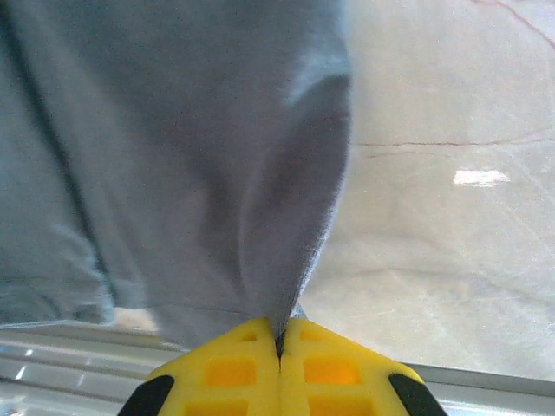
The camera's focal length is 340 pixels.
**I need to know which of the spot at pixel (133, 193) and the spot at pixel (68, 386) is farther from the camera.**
the spot at pixel (68, 386)

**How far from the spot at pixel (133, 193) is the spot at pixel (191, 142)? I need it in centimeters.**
3.3 centimeters

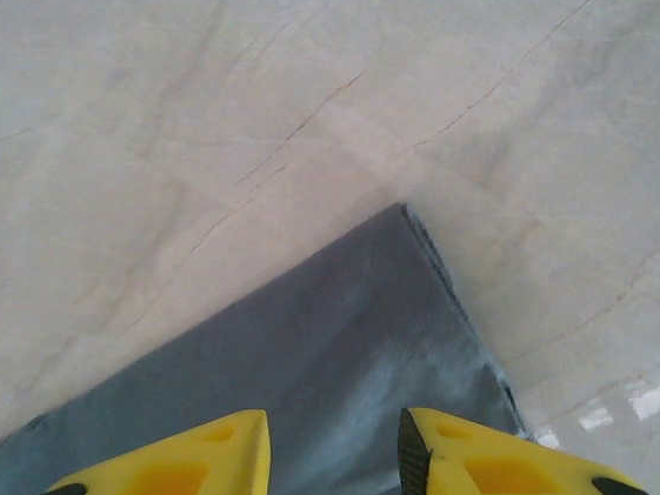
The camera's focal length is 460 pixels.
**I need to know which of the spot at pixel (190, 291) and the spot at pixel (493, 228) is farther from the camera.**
the spot at pixel (190, 291)

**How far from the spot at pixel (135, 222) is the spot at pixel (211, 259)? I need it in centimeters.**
3.9 centimeters

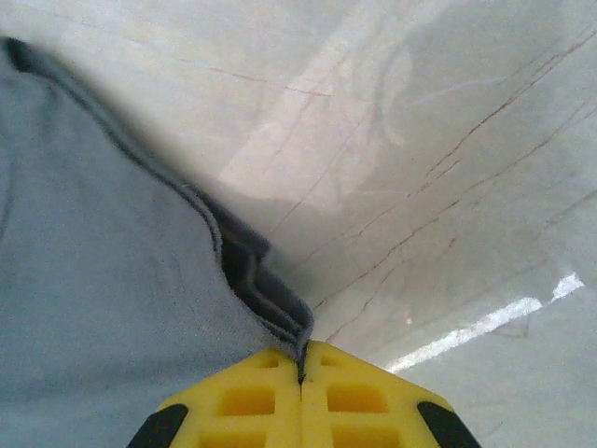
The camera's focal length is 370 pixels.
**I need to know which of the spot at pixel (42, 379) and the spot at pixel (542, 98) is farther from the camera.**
the spot at pixel (42, 379)

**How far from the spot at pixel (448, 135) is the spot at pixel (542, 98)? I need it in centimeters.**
1.9 centimeters

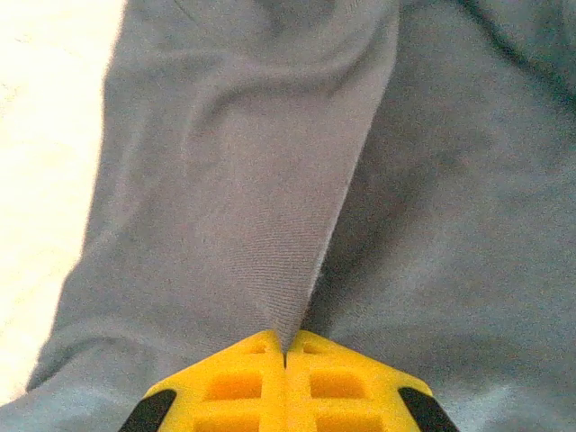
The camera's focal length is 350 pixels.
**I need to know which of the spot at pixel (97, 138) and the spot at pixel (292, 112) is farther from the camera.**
the spot at pixel (97, 138)

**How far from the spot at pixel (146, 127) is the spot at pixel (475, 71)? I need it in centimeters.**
16.4 centimeters

